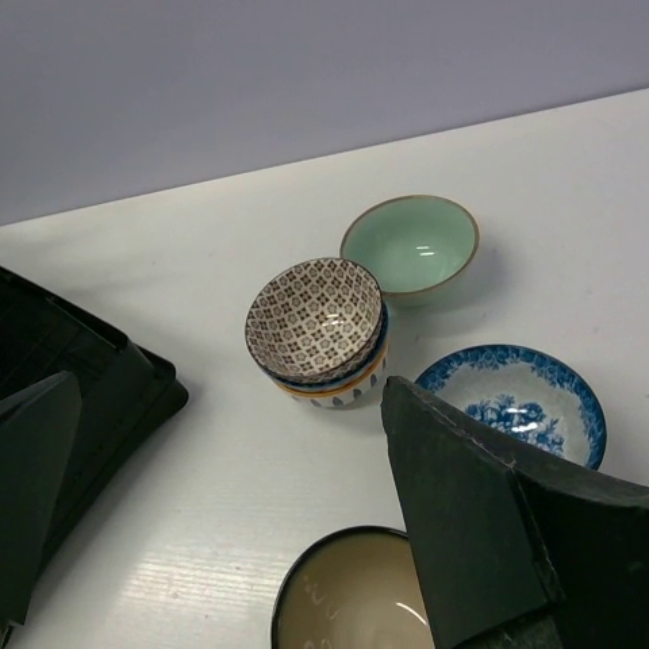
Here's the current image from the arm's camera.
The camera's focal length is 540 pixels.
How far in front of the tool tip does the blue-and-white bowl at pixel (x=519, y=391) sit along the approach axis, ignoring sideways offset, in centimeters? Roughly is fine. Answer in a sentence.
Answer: Measured along the approach axis, the fingertips are short of the blue-and-white bowl at pixel (x=519, y=391) by 12 cm.
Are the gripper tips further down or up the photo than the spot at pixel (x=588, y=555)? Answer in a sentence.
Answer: In the photo, the gripper tips appear further up.
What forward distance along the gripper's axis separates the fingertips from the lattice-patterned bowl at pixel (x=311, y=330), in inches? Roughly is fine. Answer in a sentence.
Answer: In the pointing direction, the distance still to close between the jaws and the lattice-patterned bowl at pixel (x=311, y=330) is 8 in.
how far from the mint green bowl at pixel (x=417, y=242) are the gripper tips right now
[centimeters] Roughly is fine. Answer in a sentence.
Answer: The gap from the gripper tips to the mint green bowl at pixel (x=417, y=242) is around 41 cm.
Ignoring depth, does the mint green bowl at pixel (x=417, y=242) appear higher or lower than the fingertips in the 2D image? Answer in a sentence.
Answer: In the 2D image, the mint green bowl at pixel (x=417, y=242) appears higher than the fingertips.
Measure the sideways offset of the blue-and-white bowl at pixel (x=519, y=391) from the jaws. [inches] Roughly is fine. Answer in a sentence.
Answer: The arm's lateral step to align the jaws with the blue-and-white bowl at pixel (x=519, y=391) is 8 in right.
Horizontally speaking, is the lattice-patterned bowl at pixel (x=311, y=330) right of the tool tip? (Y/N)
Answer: Y
